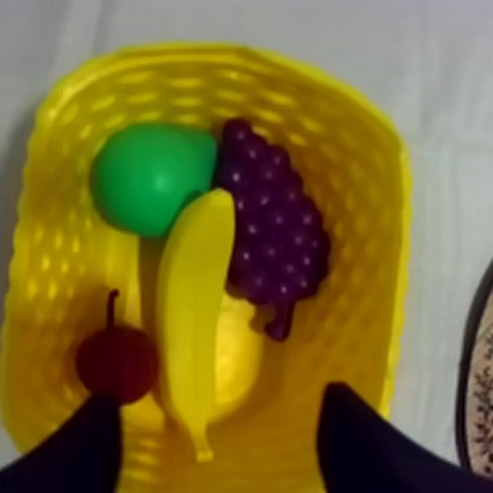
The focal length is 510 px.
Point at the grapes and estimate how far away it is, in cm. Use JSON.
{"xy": [274, 236], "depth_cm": 30.8}
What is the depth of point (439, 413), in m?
0.347
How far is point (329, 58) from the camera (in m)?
0.367
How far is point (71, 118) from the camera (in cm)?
26.1
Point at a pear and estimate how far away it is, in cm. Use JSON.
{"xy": [148, 177], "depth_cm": 29.0}
